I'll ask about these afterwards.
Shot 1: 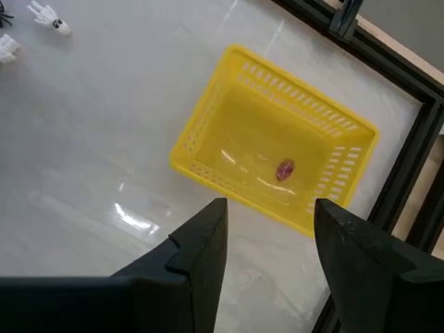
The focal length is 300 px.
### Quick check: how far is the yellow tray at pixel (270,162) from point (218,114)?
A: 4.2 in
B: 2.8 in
B

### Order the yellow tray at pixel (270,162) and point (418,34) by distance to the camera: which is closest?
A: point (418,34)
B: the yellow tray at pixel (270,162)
B

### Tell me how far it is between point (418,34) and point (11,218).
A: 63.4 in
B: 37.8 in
A

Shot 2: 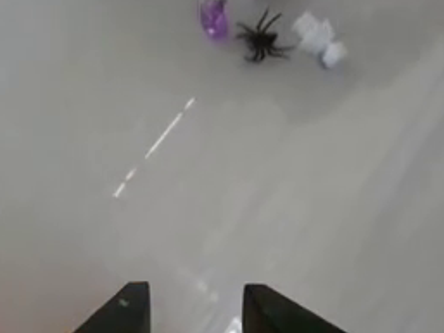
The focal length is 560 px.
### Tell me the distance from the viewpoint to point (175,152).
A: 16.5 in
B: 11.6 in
B

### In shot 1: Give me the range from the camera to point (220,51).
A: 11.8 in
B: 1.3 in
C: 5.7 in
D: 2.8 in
A

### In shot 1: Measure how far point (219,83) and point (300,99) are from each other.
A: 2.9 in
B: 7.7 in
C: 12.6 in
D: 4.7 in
A

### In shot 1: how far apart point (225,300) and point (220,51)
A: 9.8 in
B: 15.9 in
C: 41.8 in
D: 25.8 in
A

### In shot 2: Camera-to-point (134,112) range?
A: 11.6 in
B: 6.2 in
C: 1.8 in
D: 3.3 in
A

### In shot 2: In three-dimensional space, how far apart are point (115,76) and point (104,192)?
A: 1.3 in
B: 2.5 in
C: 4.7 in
B

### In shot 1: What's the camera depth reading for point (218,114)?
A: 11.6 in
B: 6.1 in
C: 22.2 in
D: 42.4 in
A

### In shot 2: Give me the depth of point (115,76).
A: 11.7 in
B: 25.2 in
A

